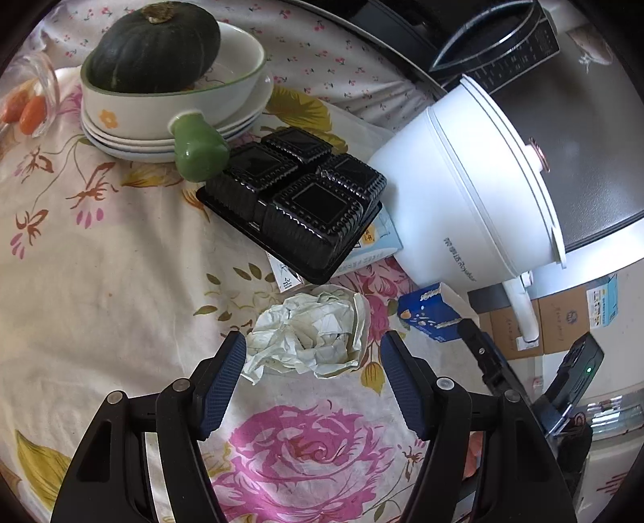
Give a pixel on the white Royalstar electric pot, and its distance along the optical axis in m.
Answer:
[471,193], 0.178 m

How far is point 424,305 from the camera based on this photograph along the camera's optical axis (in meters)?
0.232

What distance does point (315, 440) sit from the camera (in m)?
0.168

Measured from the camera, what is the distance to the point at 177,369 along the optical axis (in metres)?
0.139

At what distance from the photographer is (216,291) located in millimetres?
164

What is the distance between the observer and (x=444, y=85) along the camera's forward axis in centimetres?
27.1

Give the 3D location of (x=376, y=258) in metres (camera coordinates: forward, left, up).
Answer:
(0.215, -0.050, 0.009)

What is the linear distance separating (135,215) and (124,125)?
0.213ft

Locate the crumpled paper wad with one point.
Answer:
(312,336)

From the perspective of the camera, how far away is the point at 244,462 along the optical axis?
0.449 feet

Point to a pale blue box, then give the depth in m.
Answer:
[374, 250], 0.210 m

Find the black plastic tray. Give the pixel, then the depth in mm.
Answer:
(298, 201), 152 mm

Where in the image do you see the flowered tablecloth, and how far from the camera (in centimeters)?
(101, 262), 12.8 centimeters

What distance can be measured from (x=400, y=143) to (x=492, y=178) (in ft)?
0.362

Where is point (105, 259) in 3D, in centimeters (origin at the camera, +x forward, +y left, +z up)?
(13.0, 14.1, 0.7)

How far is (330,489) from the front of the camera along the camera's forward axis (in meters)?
0.157

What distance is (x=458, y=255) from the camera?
0.213m

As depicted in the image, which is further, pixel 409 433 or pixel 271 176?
pixel 409 433

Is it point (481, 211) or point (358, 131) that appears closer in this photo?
point (481, 211)

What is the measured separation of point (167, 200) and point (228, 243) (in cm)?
5.9

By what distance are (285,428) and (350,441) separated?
6.4 cm

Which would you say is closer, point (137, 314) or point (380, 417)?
point (137, 314)
